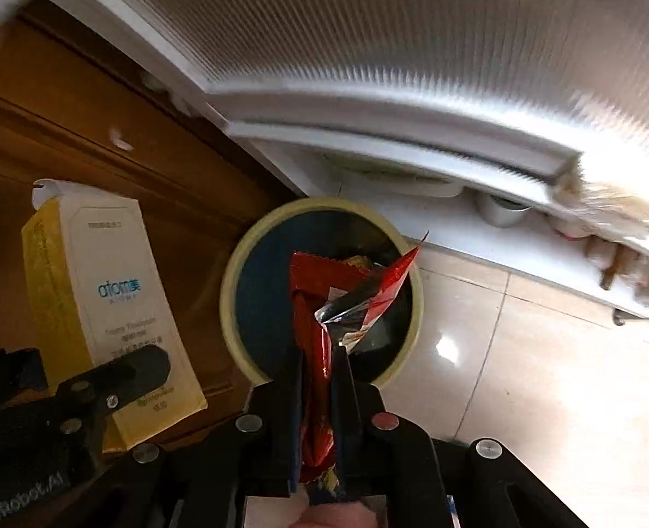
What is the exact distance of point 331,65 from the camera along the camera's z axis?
6.59 inches

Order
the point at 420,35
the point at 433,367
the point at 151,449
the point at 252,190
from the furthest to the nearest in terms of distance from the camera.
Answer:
the point at 433,367 → the point at 252,190 → the point at 420,35 → the point at 151,449

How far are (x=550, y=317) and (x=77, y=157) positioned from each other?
0.667 m

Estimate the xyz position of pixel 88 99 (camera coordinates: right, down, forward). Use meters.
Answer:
(-0.171, -0.123, 0.178)

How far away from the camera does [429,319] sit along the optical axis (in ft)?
1.771

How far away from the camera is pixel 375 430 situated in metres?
0.072

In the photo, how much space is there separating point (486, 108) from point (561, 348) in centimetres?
51.3

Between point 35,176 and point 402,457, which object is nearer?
point 402,457

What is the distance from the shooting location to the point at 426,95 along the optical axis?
160 millimetres

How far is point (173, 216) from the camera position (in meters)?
0.311

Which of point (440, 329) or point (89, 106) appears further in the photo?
point (440, 329)

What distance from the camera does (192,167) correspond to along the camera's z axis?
0.309 m

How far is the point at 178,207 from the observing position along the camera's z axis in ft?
1.023

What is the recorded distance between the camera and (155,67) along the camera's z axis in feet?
0.588

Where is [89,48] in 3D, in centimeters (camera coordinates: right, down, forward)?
(-16.5, -15.6, 15.6)

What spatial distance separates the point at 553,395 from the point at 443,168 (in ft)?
1.665

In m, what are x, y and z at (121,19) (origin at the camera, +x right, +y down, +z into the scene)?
(-0.112, -0.140, 0.125)

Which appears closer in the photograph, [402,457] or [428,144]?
[402,457]

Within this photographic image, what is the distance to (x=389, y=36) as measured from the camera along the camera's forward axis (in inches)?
5.14

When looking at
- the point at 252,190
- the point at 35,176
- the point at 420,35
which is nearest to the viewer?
the point at 420,35

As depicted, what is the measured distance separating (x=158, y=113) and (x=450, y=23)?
0.241 m

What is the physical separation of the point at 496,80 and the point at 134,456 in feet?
0.648

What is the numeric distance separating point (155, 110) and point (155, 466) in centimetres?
27.6
